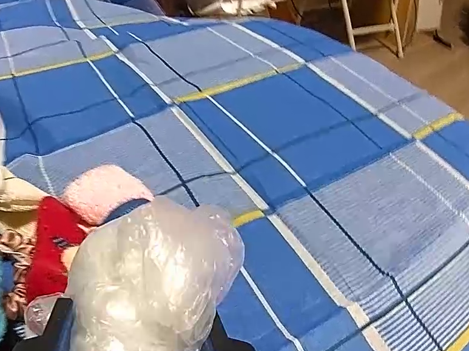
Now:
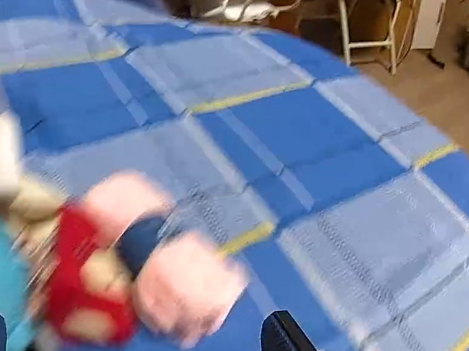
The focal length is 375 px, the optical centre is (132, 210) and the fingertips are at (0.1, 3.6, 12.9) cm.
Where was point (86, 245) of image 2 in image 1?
[64, 237]
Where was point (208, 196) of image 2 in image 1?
[196, 181]
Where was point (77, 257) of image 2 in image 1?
[56, 249]
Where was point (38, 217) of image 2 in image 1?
[23, 215]
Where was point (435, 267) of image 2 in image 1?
[444, 239]
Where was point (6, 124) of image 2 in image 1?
out of view
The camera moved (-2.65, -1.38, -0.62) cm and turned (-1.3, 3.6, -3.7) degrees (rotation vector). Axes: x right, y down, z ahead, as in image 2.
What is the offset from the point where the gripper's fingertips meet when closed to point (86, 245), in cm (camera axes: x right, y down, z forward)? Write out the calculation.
Same point in image 1: (64, 237)
Lens distortion: small
Corrected for the turn = (64, 237) rotated by (1.3, -3.6, 3.7) degrees = (38, 224)
Parallax in x = 38 − 86 = -48 px
Pixels from centre = 38 − 132 = -94 px
Depth = (focal length × move right − pixels from centre × move ahead) / parallax = (375 × (-2.65) − (-94) × (-0.62)) / (-48) = (-993.75 − 58.28) / (-48) = -1052.03 / (-48) = 21.9 cm
Right of the camera = (x − centre x) × depth / focal length = (86 − 132) × 21.9 / 375 = -2.7 cm
Down from the camera = (y − centre y) × depth / focal length = (245 − 210) × 21.9 / 375 = 2.0 cm
From the fingertips = (right, down, depth) − fingertips = (-2.7, 2.0, 21.9) − (0.1, 3.6, 12.9) = (-2.8, -1.6, 9.0) cm
Between the fingers? no
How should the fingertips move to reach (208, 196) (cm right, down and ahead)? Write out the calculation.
Same point in image 1: (196, 181)
Lens distortion: small
Corrected for the turn = (196, 181) rotated by (1.3, -3.6, 3.7) degrees = (174, 176)
Parallax in x = 174 − 208 = -34 px
Pixels from centre = 174 − 132 = 42 px
Depth = (focal length × move right − pixels from centre × move ahead) / parallax = (375 × (-2.65) − 42 × (-0.62)) / (-34) = (-993.75 − (-26.04)) / (-34) = -967.71 / (-34) = 28.5 cm
Right of the camera = (x − centre x) × depth / focal length = (208 − 132) × 28.5 / 375 = 5.8 cm
Down from the camera = (y − centre y) × depth / focal length = (196 − 210) × 28.5 / 375 = -1.1 cm
From the fingertips = (right, down, depth) − fingertips = (5.8, -1.1, 28.5) − (0.1, 3.6, 12.9) = (5.7, -4.7, 15.6) cm
Between the fingers? no
